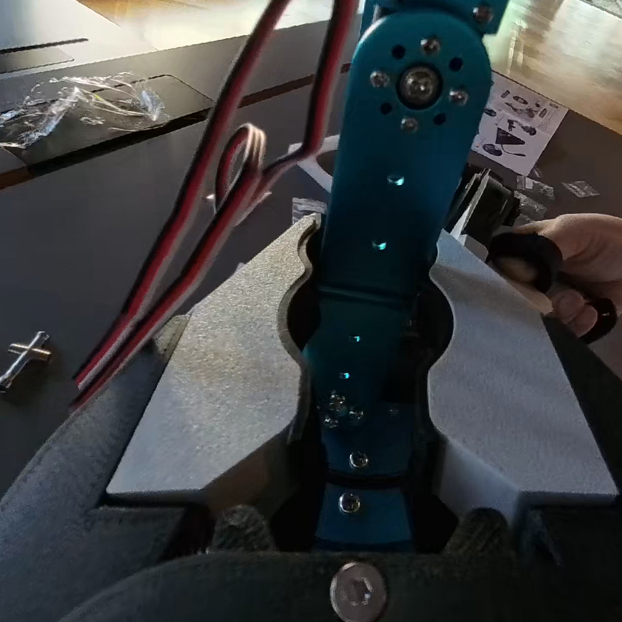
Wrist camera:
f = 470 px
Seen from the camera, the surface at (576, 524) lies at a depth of 2 in.
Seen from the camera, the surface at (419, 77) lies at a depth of 3 in.
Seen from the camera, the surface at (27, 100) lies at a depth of 22 in.
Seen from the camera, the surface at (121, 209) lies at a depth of 19 in.
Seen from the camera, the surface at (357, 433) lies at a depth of 6 in.
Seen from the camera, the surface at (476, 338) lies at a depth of 3 in.
